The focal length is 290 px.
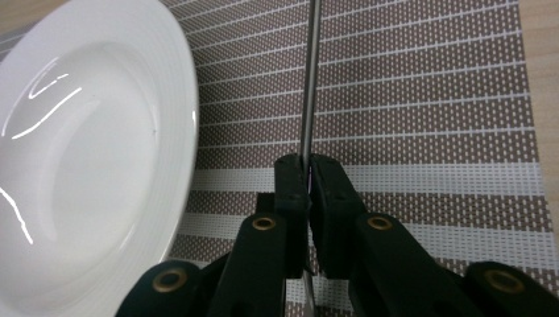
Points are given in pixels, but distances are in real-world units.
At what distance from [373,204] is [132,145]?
0.134 meters

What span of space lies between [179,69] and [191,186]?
59mm

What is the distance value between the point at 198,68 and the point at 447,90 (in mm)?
131

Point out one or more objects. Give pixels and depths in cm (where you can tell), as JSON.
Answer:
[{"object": "thin metal utensil", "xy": [310, 86]}, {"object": "striped placemat", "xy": [427, 99], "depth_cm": 11.3}, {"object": "white plate", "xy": [85, 164], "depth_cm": 17.8}]

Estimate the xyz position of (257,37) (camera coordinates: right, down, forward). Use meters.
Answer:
(-0.011, -0.067, 0.157)

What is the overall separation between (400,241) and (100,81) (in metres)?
0.196

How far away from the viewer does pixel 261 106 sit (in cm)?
14.5

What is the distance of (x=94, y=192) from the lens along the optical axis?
0.552ft

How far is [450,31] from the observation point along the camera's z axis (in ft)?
0.380

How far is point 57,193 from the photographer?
7.18 inches

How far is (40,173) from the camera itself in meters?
0.194

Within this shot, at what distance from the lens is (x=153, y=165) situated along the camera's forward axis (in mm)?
153

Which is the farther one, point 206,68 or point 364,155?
point 206,68

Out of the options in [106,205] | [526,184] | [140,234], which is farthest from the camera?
[106,205]

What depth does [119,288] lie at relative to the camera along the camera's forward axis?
0.114 m

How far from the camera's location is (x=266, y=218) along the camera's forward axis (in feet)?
0.235

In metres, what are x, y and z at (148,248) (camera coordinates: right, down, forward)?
(-0.050, 0.035, 0.110)

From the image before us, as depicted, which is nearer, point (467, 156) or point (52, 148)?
point (467, 156)
